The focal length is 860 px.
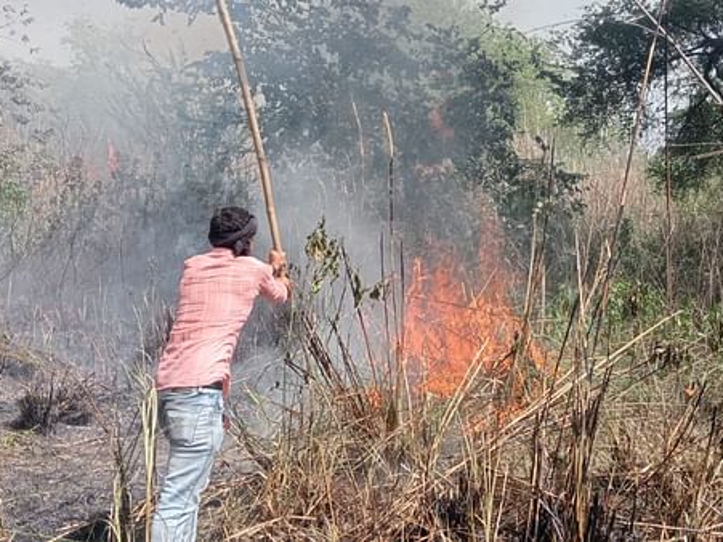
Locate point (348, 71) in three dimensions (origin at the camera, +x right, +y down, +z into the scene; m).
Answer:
(-0.12, -2.01, 8.73)

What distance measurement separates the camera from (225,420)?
147 inches

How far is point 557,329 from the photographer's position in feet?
16.0

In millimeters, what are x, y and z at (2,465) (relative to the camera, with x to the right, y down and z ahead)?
(-1908, 1038, 4722)

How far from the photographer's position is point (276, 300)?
3758 millimetres

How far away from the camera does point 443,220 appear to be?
9.00m

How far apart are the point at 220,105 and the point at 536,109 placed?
11.5 ft

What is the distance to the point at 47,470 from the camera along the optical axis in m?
4.74

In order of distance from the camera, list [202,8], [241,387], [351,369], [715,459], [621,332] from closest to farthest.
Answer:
[715,459], [351,369], [621,332], [241,387], [202,8]

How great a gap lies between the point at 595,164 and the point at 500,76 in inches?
112

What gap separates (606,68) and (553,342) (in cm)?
563

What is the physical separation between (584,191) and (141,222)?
4769mm

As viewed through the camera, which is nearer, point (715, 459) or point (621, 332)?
point (715, 459)

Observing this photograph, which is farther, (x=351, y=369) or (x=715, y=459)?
(x=351, y=369)

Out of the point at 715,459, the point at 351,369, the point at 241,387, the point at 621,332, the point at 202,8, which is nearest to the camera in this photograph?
the point at 715,459

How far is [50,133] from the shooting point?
9.81 meters

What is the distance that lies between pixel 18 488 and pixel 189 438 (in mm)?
1463

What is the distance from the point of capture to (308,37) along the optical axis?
8.76 meters

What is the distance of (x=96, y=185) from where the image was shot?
9471mm

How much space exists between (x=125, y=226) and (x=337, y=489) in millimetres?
6290

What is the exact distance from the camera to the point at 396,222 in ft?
29.3

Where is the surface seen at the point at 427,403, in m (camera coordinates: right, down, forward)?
(0.27, 0.54, 3.48)

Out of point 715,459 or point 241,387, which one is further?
point 241,387
